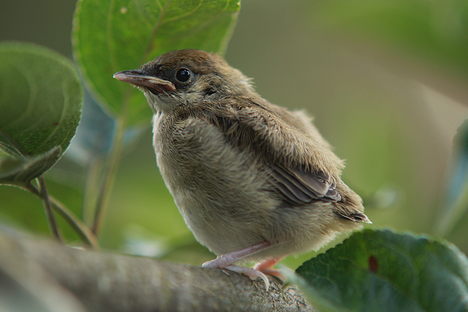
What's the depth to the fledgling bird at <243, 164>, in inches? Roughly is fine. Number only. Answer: 5
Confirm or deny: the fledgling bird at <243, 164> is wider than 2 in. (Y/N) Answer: N.
